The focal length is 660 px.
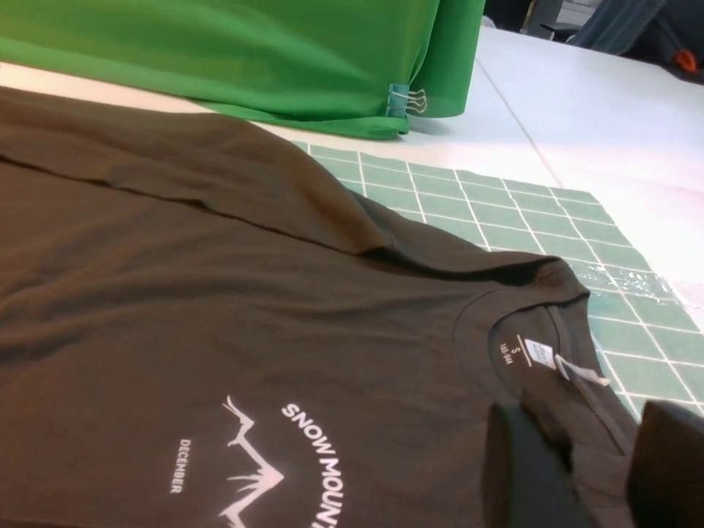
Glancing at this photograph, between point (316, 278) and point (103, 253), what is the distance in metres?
0.13

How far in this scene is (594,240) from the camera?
1.944 ft

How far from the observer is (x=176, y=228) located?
1.475 ft

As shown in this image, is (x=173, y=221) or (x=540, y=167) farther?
(x=540, y=167)

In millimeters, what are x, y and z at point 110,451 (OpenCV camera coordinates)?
(-105, 81, 286)

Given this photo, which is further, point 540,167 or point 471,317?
point 540,167

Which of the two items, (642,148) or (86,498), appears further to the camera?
(642,148)

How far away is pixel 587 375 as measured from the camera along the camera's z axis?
397 millimetres

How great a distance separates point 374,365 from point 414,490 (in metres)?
0.09

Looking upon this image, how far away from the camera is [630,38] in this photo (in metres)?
1.50

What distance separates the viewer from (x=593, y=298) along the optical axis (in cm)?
50.4

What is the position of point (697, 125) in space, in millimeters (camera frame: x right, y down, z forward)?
(537, -216, 1055)

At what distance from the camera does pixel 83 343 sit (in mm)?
337

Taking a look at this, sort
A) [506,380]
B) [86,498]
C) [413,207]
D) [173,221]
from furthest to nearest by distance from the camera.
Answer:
[413,207], [173,221], [506,380], [86,498]

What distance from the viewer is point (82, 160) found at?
0.49 metres

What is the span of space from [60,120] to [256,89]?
208mm

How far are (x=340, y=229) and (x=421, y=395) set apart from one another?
16.7cm

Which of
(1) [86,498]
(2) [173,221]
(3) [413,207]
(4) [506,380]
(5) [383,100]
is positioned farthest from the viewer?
(5) [383,100]

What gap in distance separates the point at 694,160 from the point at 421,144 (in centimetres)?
41.1

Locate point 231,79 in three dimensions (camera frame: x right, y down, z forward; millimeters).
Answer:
(-120, -184, 666)

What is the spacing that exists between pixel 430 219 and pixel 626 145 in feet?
1.45

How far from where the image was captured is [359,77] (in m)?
0.67

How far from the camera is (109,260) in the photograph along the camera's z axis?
0.40m
